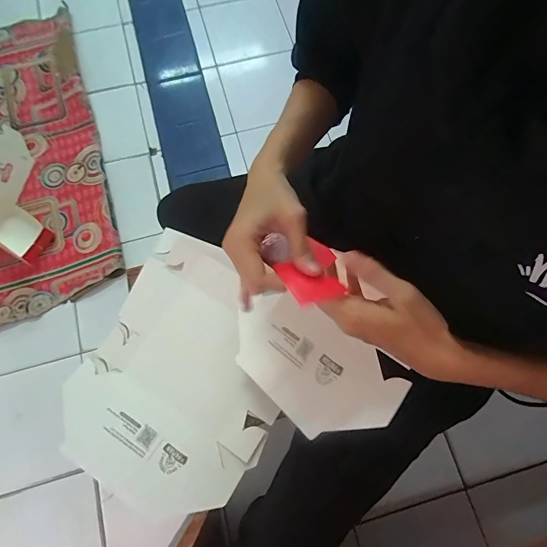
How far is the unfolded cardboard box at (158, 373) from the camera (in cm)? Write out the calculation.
Edges: (230, 261), (89, 475)
True size ~ 39.1 cm
Apparent size = sqrt((230 - 89)**2 + (475 - 261)**2) = 256 px
Focal length ~ 360 px
Depth = focal length * true size / apparent size = 360 * 39.1 / 256 = 55.0 cm
